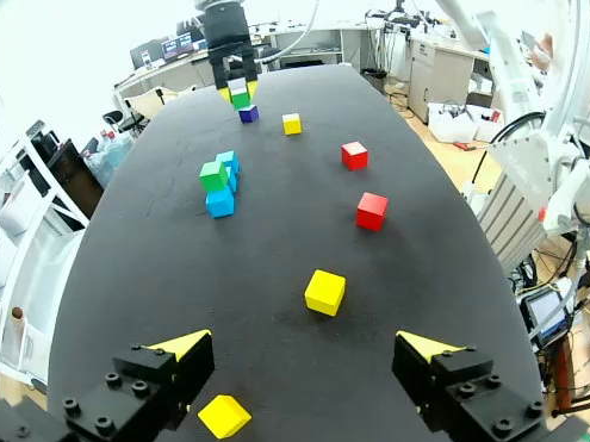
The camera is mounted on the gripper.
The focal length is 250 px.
Operator: Edge to edge, how wide is the yellow cube at (323, 294)?
[1] 2.1 centimetres
[2] 3.3 centimetres
Robot: [2] 3.3 centimetres
Operator: Which is farther away in this picture, the blue cube at (221, 201) or the yellow cube at (323, 294)?
[1] the yellow cube
[2] the blue cube
Robot: [2] the blue cube
Operator: How far is the blue cube at (221, 201) located from the red cube at (371, 209)?
[1] 30.4 centimetres
[2] 19.2 centimetres
Robot: [2] 19.2 centimetres
